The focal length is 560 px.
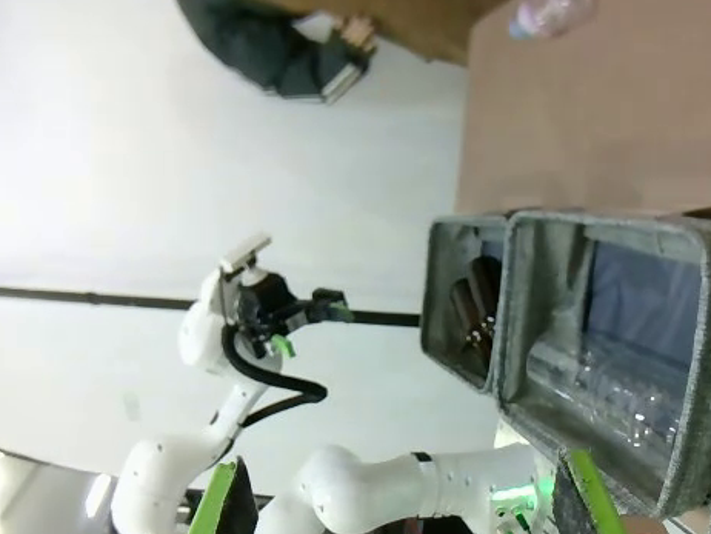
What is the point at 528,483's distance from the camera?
0.847m

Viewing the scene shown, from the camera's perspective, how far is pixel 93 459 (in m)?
1.640

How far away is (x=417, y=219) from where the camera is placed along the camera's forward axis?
1.360m

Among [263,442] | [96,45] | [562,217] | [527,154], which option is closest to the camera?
[562,217]

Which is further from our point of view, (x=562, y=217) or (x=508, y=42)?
(x=508, y=42)

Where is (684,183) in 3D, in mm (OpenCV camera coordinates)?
(296, -81, 446)

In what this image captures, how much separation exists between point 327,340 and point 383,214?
1.163 feet

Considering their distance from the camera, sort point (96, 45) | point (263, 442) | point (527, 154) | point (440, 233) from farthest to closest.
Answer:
point (263, 442), point (96, 45), point (440, 233), point (527, 154)

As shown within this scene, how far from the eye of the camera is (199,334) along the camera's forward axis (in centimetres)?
80.0

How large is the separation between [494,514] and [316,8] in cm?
103.5

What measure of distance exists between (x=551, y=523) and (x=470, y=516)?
0.472 ft

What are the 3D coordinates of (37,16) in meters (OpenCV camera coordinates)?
(-0.845, -0.676, 1.222)

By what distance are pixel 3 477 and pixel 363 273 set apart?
221.1cm

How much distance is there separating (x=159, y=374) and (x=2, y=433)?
0.738 meters

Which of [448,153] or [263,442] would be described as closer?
[448,153]

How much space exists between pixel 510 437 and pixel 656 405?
0.671 meters

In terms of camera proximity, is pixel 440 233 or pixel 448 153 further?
pixel 448 153

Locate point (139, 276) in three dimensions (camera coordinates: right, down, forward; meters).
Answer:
(-0.529, 0.017, 1.308)

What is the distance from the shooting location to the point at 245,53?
3.772 feet

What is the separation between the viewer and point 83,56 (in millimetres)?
1247

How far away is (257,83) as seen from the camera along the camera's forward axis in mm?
1219

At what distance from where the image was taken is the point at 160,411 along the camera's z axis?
1524 mm

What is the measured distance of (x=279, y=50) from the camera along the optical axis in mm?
1159
